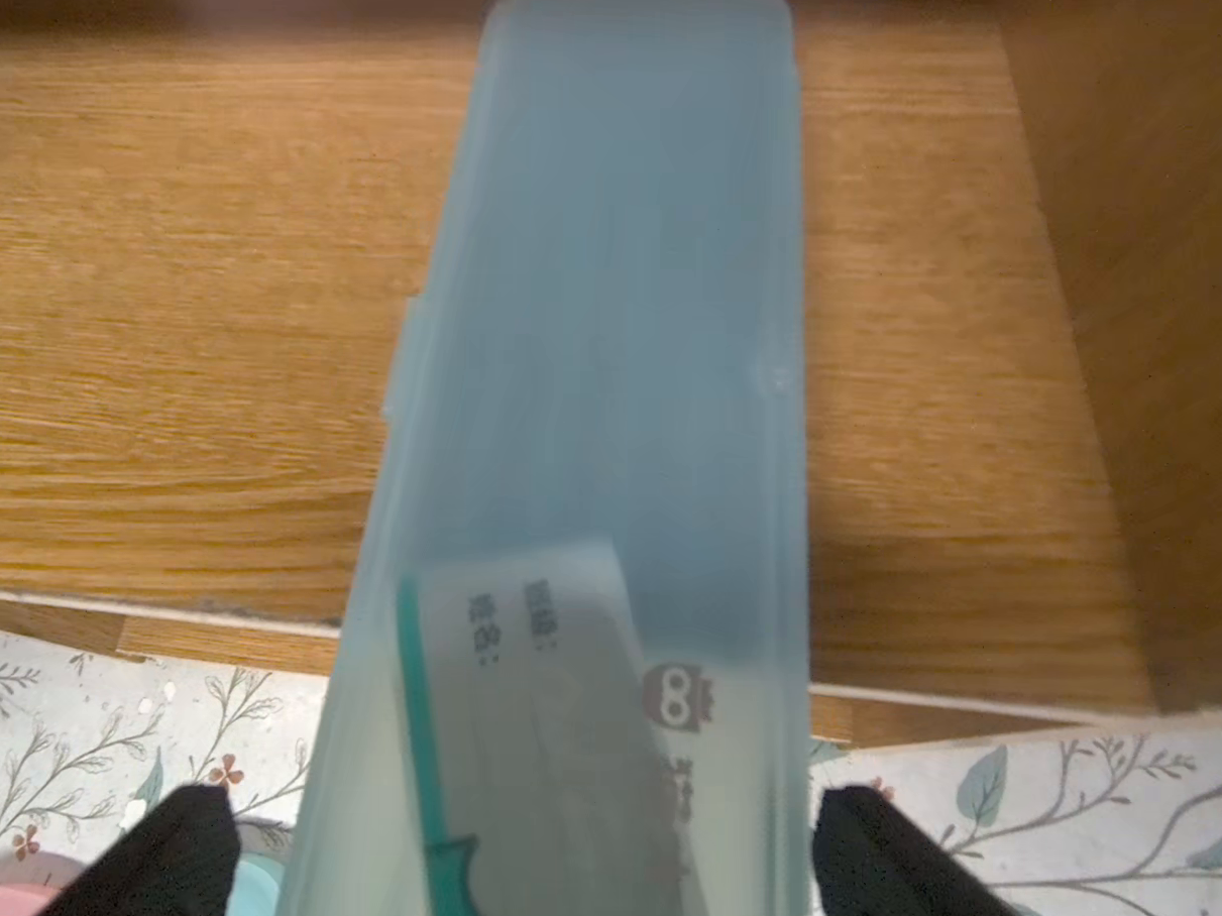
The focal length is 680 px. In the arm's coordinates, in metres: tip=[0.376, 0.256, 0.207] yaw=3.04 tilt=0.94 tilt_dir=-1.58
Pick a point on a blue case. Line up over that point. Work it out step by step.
Blue case: at (547, 890)
Where the gripper would land: (527, 834)
Error right in the picture: about 0.003 m
Error up in the picture: about -0.007 m
Picture right, in the arm's axes = (cos(yaw), sin(yaw)) = (cos(3.04), sin(3.04)) = (-0.995, 0.101)
Picture up, in the arm's axes = (-sin(yaw), cos(yaw)) = (-0.101, -0.995)
Move = error right * picture right + error up * picture up = 0.003 * (-0.995, 0.101) + (-0.007) * (-0.101, -0.995) = (-0.002, 0.007) m
Goal = tip + move = (0.376, 0.256) + (-0.002, 0.007) = (0.374, 0.263) m
Length of the move = sqrt((-0.002)^2 + 0.007^2) = 0.007 m
Already lined up (within 0.02 m)? 0.007 < 0.02, so yes
